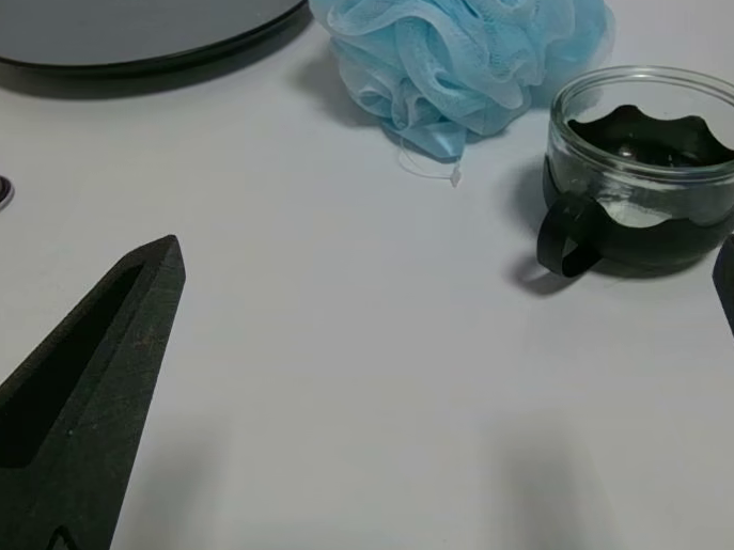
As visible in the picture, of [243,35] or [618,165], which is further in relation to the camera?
[243,35]

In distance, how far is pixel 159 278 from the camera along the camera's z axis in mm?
117

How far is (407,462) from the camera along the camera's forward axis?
20.1cm

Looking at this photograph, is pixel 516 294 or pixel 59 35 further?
pixel 59 35

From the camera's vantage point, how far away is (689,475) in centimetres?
19.2

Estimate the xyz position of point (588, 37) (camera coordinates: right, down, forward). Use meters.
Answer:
(0.107, -0.115, 0.335)

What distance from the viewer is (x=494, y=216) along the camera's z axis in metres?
0.293

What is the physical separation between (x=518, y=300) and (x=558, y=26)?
144mm

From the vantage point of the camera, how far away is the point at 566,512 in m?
0.186

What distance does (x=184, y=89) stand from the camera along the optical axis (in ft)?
1.320

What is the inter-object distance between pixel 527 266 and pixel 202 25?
0.298 m

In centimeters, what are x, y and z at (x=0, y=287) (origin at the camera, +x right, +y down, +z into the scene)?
(-14.1, 0.5, 27.2)

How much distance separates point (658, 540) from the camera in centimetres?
17.8

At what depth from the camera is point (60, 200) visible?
1.046 ft

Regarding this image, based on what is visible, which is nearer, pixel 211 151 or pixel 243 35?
pixel 211 151

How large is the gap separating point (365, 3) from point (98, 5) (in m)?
0.266

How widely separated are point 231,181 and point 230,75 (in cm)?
11.6
